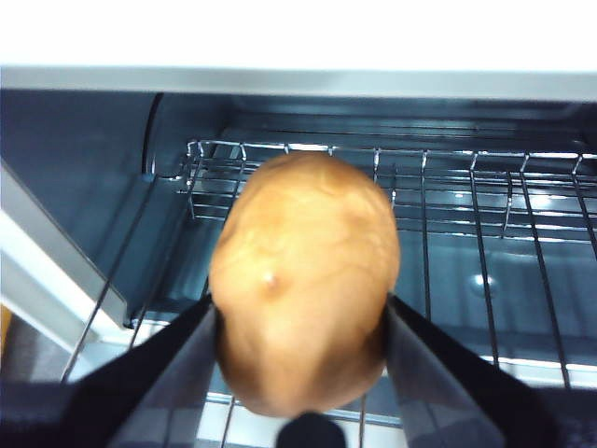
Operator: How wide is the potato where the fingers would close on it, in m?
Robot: 0.050
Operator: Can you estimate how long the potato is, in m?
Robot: 0.076
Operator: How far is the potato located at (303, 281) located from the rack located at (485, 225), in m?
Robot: 0.189
